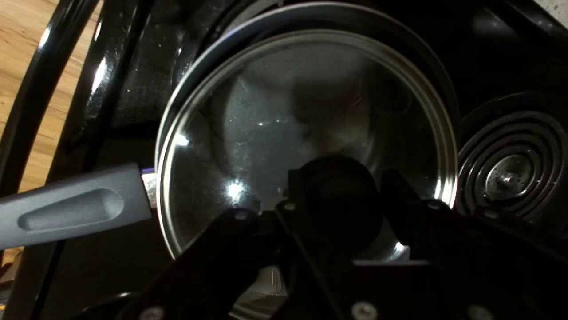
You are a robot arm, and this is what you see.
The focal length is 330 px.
Checking: how far is the point at (473,23) from the point at (371,116)?
a) 18.0 centimeters
b) 10.3 centimeters
c) 5.9 centimeters
Answer: a) 18.0 centimeters
Report the depth value at the point at (83,84).
a) 24.2 centimeters
b) 50.9 centimeters
Answer: a) 24.2 centimeters
Judging by depth only, is the point at (356,192) nearer to the viewer than the point at (69,264)?
a) No
b) Yes
Answer: b) Yes
Find the distance between the point at (473,23) and the camera.
a) 15.1 centimeters
b) 29.2 centimeters
Answer: b) 29.2 centimeters
camera to the point at (524,138) distance pls
a) 16.8 centimeters
b) 33.6 centimeters
Answer: b) 33.6 centimeters
Distance of the point at (371,116) from the lens?
a) 13.8 centimeters
b) 19.5 centimeters
Answer: b) 19.5 centimeters
Please compute the straight-line distance between the point at (356,192) and the point at (124,14).
a) 38.4 centimeters
b) 20.6 centimeters
c) 11.0 centimeters
Answer: b) 20.6 centimeters
